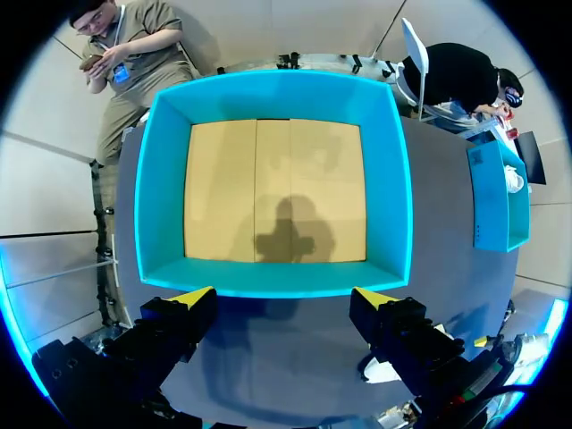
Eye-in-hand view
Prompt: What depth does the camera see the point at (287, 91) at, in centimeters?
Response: 24.9

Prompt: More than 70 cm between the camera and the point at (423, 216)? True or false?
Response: false

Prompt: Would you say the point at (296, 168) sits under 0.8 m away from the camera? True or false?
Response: true

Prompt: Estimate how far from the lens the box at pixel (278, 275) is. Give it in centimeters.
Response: 26.6

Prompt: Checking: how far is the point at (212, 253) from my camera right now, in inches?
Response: 13.3

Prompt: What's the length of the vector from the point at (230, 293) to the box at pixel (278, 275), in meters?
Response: 0.083

